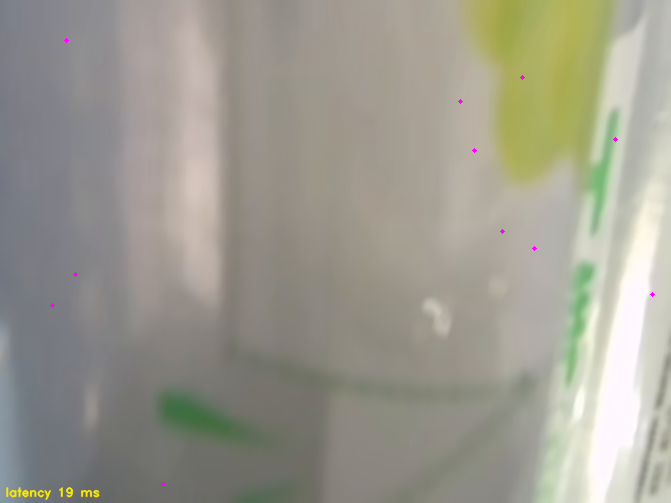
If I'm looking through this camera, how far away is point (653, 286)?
13.0cm
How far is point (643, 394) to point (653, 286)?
2.1cm
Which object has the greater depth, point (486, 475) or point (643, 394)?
Point (643, 394)
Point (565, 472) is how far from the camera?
14.2cm
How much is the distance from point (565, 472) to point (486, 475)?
5.0cm
